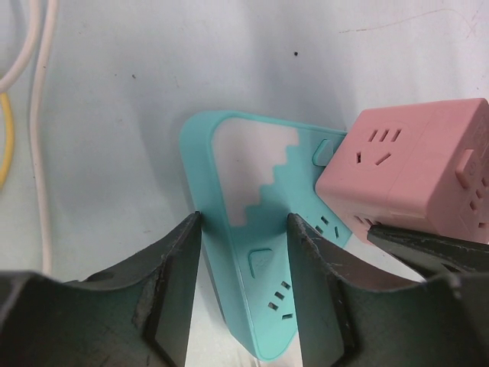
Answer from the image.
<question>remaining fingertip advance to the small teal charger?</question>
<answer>Around 1.0 centimetres</answer>
